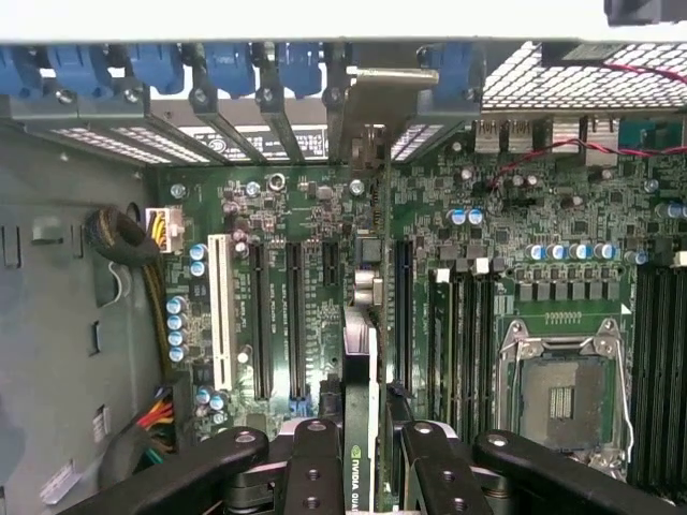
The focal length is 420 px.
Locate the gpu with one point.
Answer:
(363,364)

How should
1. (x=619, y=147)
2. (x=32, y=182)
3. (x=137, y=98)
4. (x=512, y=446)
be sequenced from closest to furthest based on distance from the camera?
(x=512, y=446) → (x=137, y=98) → (x=32, y=182) → (x=619, y=147)

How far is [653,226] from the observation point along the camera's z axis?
0.244m

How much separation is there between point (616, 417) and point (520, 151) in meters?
0.171

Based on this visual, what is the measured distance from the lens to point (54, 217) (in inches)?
6.20

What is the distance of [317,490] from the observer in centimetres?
7.8

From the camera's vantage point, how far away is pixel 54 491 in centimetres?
15.5

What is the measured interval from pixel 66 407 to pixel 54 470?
2.2 centimetres

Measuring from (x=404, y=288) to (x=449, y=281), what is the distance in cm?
2.8

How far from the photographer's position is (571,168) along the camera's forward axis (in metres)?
0.239

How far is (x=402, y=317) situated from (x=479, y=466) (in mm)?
148

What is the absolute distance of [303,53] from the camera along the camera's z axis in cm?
11.3

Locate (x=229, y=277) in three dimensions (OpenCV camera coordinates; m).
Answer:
(-0.062, 0.008, 0.232)

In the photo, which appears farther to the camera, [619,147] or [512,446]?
[619,147]

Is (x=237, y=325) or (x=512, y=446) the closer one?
(x=512, y=446)

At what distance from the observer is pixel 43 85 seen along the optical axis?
0.122m

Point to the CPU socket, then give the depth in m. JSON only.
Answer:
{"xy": [564, 393], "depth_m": 0.251}

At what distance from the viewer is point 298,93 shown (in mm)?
123

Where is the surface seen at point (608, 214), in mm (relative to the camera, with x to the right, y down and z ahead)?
(154, -28, 243)
